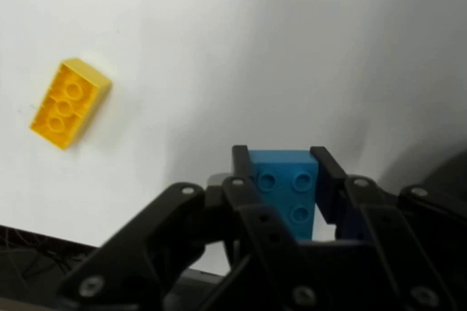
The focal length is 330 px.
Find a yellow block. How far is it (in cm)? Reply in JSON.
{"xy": [65, 105], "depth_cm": 24.5}
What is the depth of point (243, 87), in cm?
23.9
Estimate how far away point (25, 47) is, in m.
0.251
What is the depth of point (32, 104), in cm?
27.0
